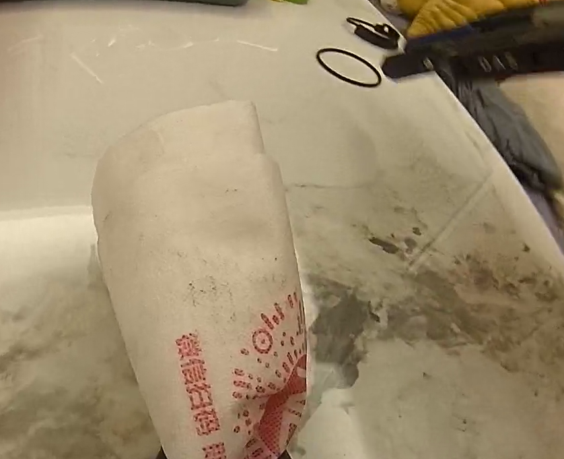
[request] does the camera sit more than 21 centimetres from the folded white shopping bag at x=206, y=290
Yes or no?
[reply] No.
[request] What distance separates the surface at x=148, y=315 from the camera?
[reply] 12.7 centimetres, roughly.
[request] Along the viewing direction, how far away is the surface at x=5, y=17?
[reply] It's 31.2 centimetres away.
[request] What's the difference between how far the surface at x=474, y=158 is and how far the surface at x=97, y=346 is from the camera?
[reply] I'd say 19.8 centimetres.
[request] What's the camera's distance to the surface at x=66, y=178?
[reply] The surface at x=66, y=178 sits about 22.6 centimetres away.
